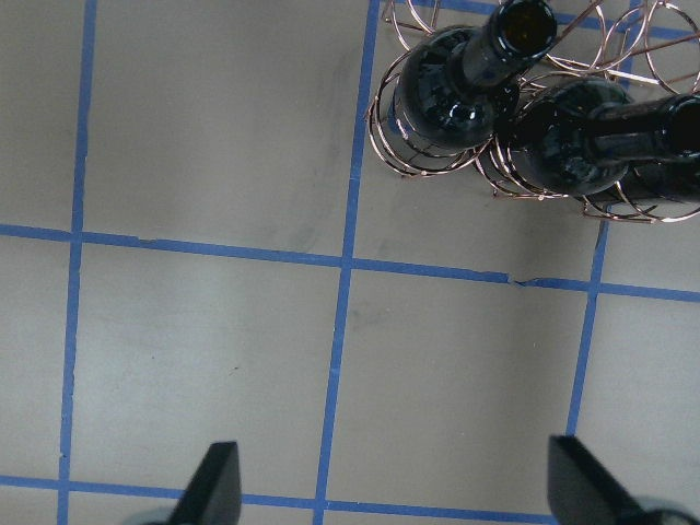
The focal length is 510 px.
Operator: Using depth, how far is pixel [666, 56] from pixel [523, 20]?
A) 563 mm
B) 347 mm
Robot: B)
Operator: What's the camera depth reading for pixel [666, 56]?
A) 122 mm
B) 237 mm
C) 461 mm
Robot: C)
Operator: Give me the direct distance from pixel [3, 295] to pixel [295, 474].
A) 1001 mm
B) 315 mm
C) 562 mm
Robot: B)
